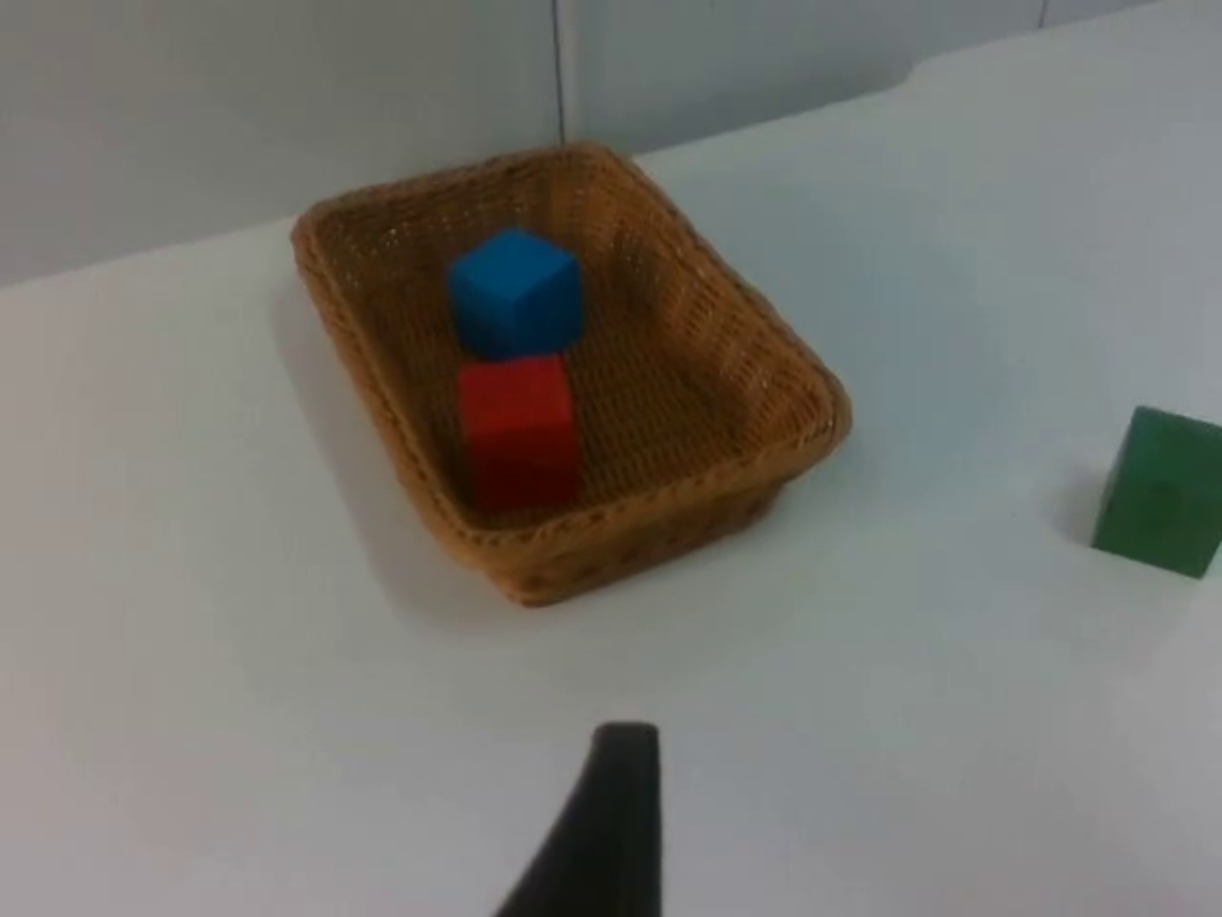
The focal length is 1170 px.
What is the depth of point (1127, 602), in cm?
52.0
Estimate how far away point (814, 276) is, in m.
0.699
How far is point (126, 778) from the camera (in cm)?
46.7
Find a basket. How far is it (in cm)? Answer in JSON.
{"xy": [707, 405], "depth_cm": 59.8}
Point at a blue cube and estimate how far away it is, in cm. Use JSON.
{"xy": [516, 287], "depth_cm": 59.0}
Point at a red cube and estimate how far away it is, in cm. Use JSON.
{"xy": [516, 405], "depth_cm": 52.6}
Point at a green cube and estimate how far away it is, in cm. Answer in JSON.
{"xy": [1159, 516], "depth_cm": 51.6}
